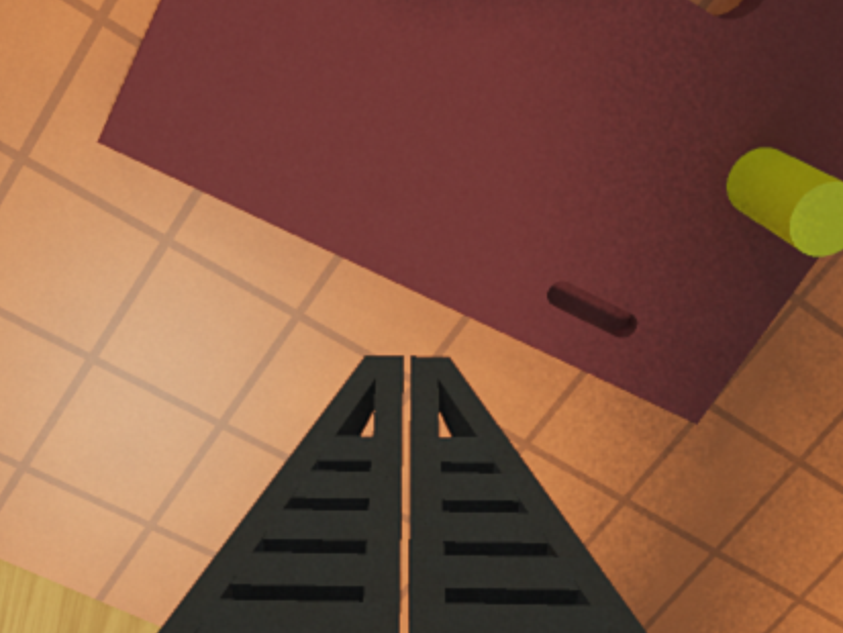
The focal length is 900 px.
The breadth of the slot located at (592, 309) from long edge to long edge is 0.7 cm.
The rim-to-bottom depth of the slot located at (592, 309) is 0.5 cm.
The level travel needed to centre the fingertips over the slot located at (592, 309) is 6.8 cm.
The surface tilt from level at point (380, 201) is 0 deg.
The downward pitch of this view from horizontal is 64 deg.
